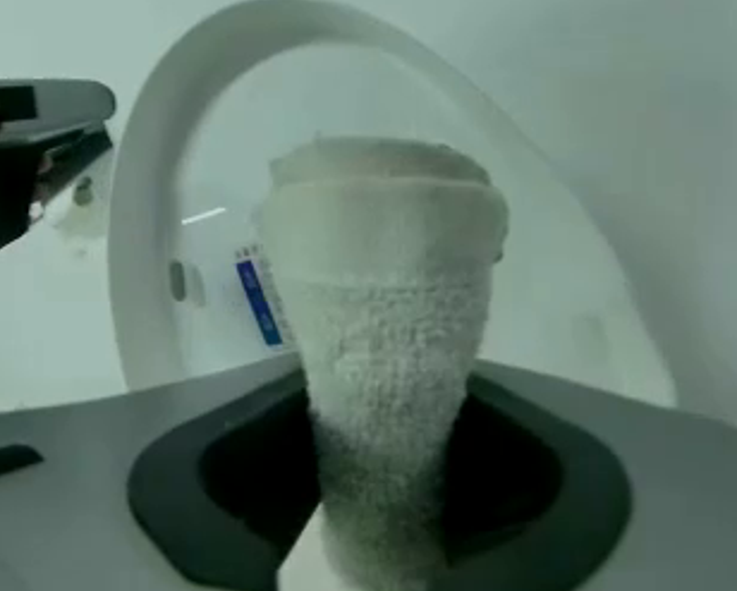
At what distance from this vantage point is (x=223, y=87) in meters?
0.268

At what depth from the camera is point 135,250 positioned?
0.316 metres

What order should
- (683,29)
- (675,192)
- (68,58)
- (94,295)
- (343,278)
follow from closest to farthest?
1. (343,278)
2. (683,29)
3. (675,192)
4. (68,58)
5. (94,295)

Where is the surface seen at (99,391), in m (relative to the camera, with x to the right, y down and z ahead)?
(-0.798, 0.332, 0.999)

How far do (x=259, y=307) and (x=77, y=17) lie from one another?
0.554 meters

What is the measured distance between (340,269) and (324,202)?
0.014 m

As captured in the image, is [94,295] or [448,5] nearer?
[448,5]

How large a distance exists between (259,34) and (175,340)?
12.12 inches

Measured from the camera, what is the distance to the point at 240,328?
35.1 cm

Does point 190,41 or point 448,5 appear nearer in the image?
point 190,41

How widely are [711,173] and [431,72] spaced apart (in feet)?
1.213

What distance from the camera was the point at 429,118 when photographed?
236 mm

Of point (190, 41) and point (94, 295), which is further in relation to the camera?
point (94, 295)

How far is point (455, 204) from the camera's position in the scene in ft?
0.240

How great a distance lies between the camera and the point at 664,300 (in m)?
0.417

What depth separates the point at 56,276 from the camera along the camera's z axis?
2.429 feet

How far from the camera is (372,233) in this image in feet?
0.235

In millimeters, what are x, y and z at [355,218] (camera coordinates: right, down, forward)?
(-3, -15, 71)

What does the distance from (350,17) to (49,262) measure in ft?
3.019

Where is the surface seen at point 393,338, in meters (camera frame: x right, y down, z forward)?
(0.005, 0.009, 0.078)

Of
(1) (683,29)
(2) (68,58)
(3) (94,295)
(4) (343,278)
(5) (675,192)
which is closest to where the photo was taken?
(4) (343,278)

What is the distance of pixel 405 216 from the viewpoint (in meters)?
0.071

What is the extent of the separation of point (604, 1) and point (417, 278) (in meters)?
0.390
